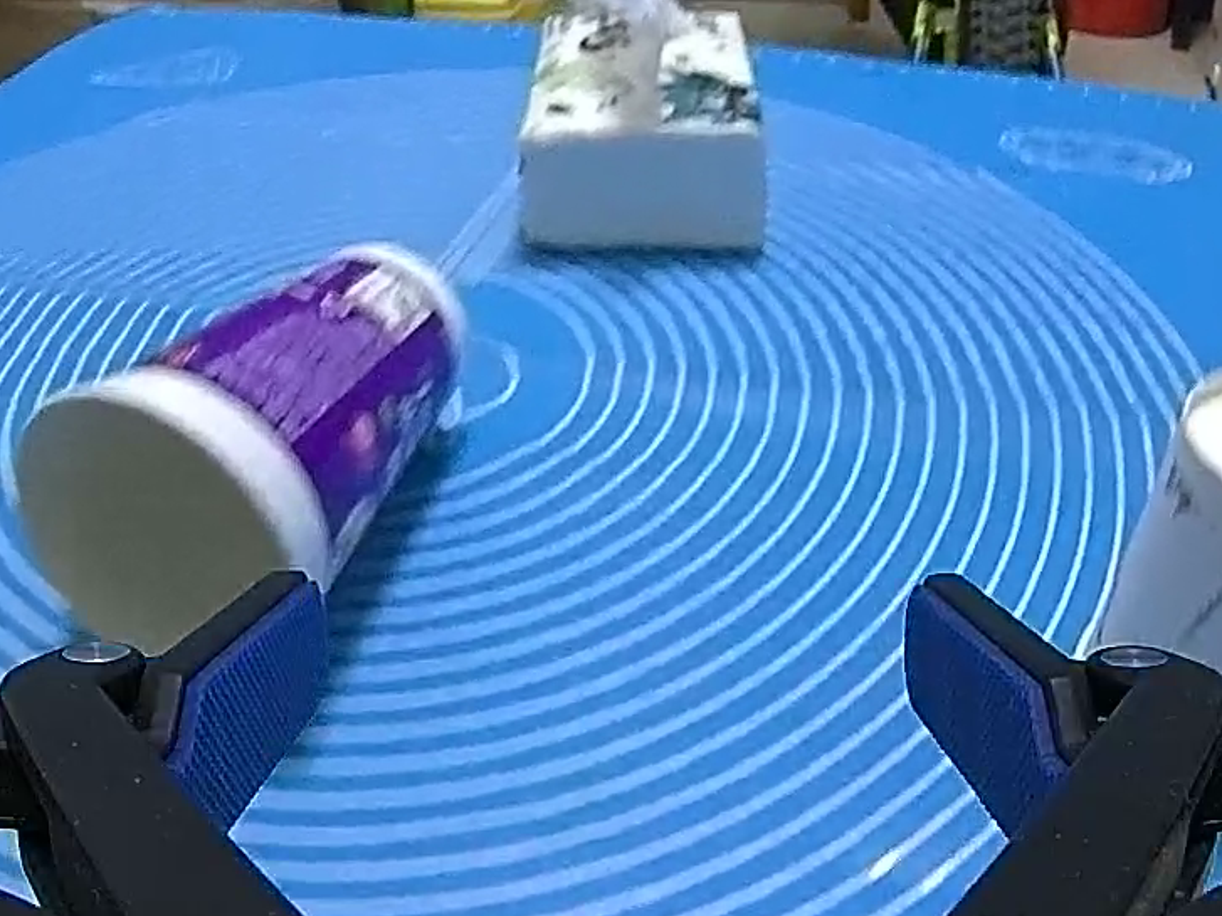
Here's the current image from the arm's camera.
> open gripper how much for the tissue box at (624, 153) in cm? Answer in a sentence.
To grasp the tissue box at (624, 153), the gripper must open about 8.6 cm.
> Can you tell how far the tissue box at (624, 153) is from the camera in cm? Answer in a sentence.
The distance between the camera and the tissue box at (624, 153) comes out to 44.4 cm.
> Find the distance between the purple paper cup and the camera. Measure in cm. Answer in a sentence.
In camera coordinates, the purple paper cup has a depth of 25.0 cm.
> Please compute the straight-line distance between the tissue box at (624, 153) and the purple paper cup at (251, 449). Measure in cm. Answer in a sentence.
The Euclidean distance from the tissue box at (624, 153) to the purple paper cup at (251, 449) measures 22.4 cm.
